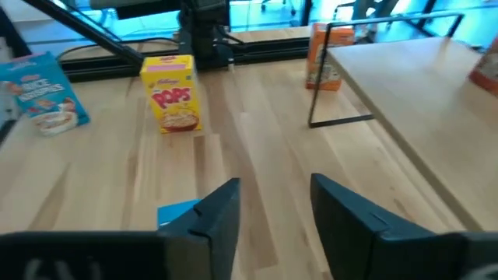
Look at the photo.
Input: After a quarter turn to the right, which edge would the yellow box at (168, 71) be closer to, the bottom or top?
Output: top
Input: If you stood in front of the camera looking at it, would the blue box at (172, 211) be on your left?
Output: no
